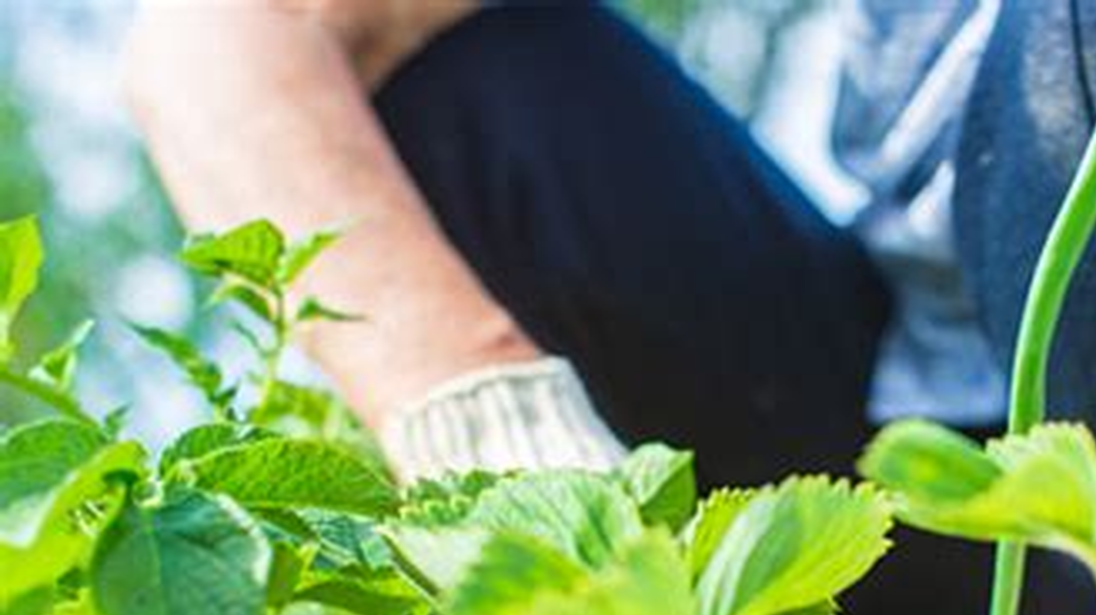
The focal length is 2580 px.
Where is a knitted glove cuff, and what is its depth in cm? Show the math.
Position in the image: (502, 426)
Edge pixels: (382, 432), (599, 419)
Size in the image = sqrt((599 - 382)**2 + (432 - 419)**2) = 217 px
True size ~ 8.9 cm
Depth = focal length * true size / size in the image = 2580 * 8.9 / 217 = 105.8 cm
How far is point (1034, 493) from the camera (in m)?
0.528
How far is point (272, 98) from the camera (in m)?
1.189
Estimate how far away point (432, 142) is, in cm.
143.8
